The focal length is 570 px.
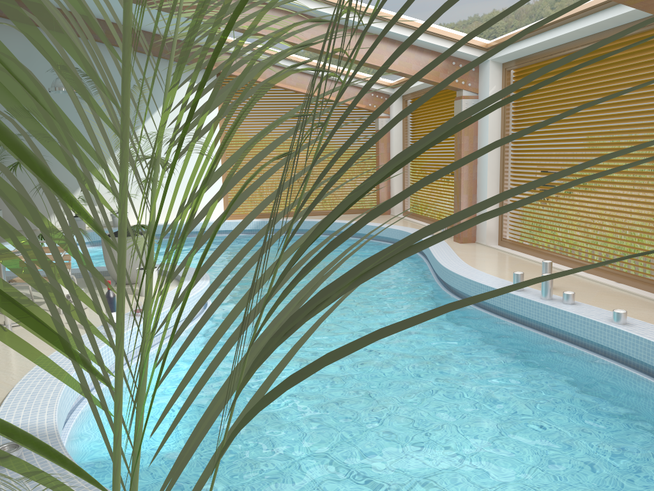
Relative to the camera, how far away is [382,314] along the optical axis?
666cm

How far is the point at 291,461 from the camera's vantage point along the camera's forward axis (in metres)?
3.52

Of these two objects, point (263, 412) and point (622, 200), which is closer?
point (263, 412)

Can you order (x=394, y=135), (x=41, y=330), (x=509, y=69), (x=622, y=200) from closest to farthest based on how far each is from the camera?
(x=41, y=330), (x=622, y=200), (x=509, y=69), (x=394, y=135)

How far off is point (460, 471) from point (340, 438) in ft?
2.70

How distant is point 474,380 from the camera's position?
4.69 m

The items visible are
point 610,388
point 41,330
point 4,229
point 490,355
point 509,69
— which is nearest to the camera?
point 4,229

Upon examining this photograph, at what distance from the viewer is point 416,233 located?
9.6 inches

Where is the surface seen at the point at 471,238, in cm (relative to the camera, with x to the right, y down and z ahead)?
(256, -12, 1003)

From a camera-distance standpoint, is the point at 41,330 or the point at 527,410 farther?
the point at 527,410

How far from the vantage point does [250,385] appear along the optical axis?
4716mm

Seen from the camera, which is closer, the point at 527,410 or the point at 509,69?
the point at 527,410

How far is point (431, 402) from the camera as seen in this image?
170 inches

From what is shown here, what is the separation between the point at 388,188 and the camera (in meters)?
14.8

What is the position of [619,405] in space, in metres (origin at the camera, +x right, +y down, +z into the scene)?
(2.16, 1.18, 4.18)

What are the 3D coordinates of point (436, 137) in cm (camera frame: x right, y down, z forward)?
(5, -5, 24)

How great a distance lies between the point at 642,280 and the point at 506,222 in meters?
3.24

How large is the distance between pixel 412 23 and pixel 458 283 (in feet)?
13.8

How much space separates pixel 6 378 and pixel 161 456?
1577 millimetres

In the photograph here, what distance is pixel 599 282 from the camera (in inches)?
269

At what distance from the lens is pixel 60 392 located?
3824 millimetres

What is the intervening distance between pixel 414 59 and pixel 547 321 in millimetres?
5339

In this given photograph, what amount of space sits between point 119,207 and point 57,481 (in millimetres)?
173
